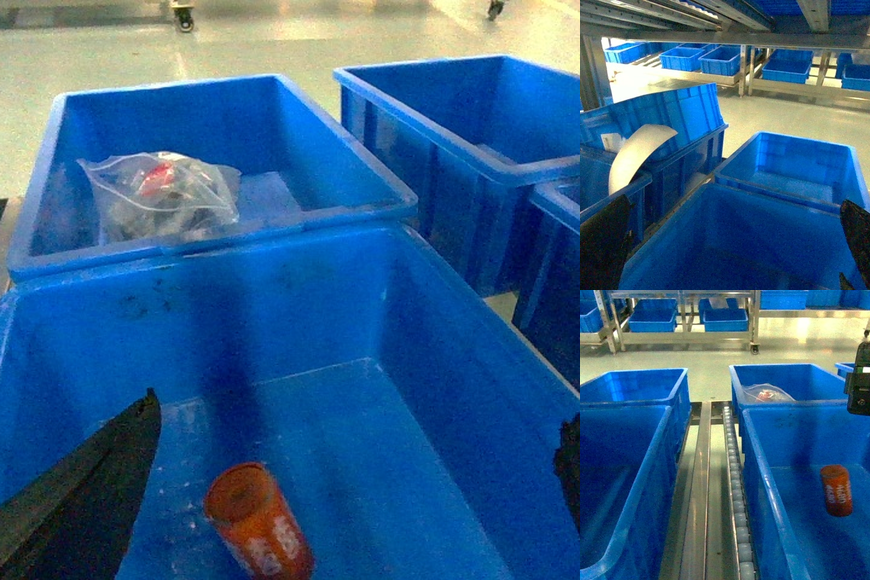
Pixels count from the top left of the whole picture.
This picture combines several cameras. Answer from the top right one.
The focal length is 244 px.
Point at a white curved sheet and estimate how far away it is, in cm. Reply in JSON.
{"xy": [639, 154], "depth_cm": 49.2}
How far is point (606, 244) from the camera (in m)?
0.081
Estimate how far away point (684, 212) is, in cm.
40.6
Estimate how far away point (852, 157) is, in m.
0.679
